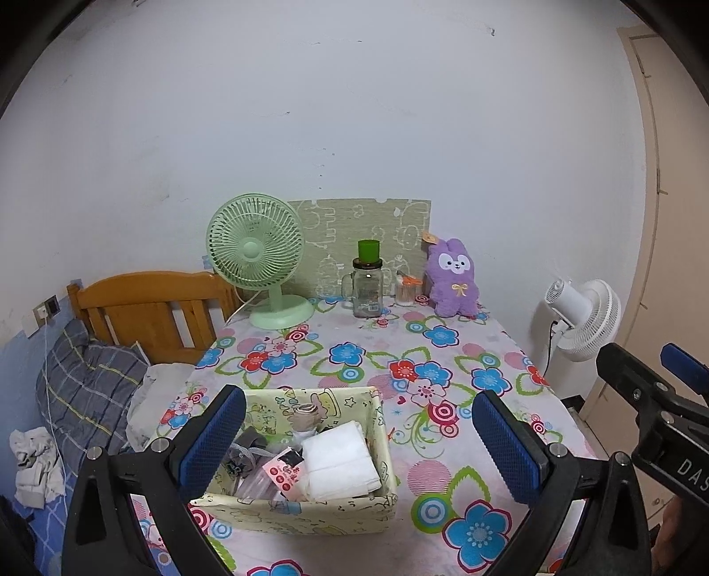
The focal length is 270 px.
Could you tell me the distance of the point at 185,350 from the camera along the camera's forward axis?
0.861 metres

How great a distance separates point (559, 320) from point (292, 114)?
1.008m

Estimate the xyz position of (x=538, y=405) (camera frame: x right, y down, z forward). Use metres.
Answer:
(0.319, 0.167, 0.381)

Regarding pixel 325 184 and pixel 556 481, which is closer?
pixel 556 481

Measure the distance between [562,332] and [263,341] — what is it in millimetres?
901

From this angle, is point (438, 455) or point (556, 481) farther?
point (438, 455)

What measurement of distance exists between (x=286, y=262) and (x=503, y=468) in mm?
546

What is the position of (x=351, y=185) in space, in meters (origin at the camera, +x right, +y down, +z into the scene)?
(-0.016, -0.335, 0.679)

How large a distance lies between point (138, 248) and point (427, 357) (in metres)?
0.968

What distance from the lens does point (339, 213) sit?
713 mm

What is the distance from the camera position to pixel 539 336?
0.905 m

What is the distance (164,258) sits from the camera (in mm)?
731

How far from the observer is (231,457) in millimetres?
240

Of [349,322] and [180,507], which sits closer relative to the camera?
[180,507]

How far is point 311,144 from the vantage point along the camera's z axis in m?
0.623

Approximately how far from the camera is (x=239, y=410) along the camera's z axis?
0.103 meters

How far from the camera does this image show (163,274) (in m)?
0.722

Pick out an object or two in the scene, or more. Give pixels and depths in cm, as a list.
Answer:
- flowered table [443,425]: 37.4 cm
- green desk fan [258,261]: 52.7 cm
- purple plush rabbit [453,278]: 67.1 cm
- small toothpick jar [408,290]: 72.7 cm
- pale yellow fabric box [305,510]: 18.0 cm
- white fan [581,318]: 64.9 cm
